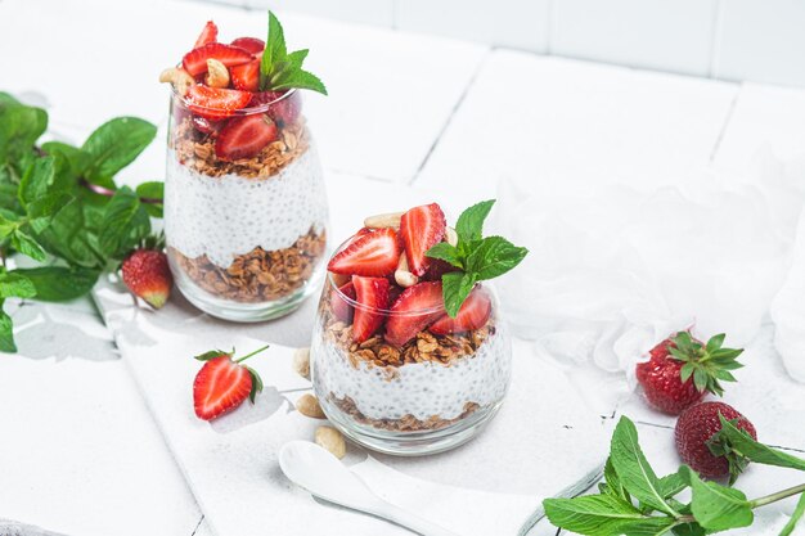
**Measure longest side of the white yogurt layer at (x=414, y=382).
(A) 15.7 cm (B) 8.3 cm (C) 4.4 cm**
(B) 8.3 cm

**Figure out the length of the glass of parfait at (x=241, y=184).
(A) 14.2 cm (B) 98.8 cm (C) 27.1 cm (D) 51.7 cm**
(A) 14.2 cm

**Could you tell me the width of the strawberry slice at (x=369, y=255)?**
1.8 cm

